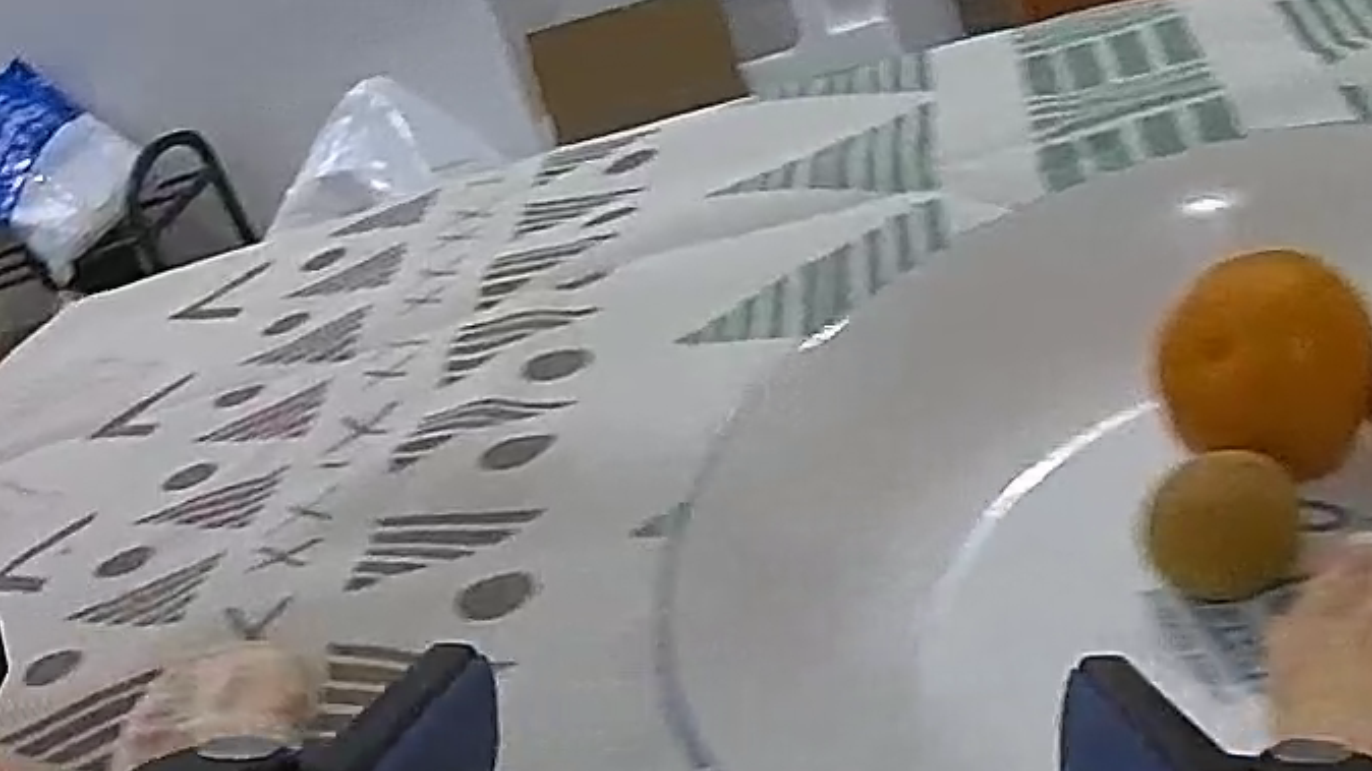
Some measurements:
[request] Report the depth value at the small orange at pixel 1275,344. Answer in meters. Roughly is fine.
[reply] 0.25
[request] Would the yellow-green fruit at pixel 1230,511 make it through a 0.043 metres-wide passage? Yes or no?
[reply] yes
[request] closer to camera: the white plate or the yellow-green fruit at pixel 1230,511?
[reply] yellow-green fruit
